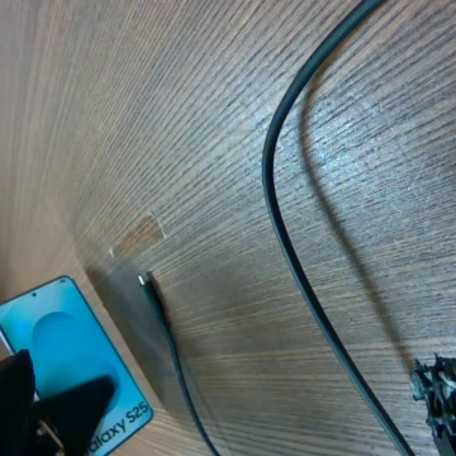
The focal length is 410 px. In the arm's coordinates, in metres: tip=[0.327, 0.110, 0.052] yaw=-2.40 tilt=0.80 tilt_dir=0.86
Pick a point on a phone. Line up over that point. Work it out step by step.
Phone: pixel (46, 322)
Where the gripper would land: (374, 266)
Gap right in the picture: about -0.235 m
Gap up in the picture: about -0.150 m
Picture right, in the arm's axes = (cos(yaw), sin(yaw)) = (cos(-2.40), sin(-2.40)) = (-0.737, -0.675)
Picture up, in the arm's axes = (-sin(yaw), cos(yaw)) = (0.675, -0.737)
Move = gap right * picture right + gap up * picture up = -0.235 * (-0.737, -0.675) + (-0.150) * (0.675, -0.737) = (0.072, 0.269) m
Goal = tip + move = (0.327, 0.110) + (0.072, 0.269) = (0.399, 0.379) m
Length of the move = sqrt(0.072^2 + 0.269^2) = 0.278 m
Already lined up (within 0.02 m)? 0.278 >= 0.02, so no
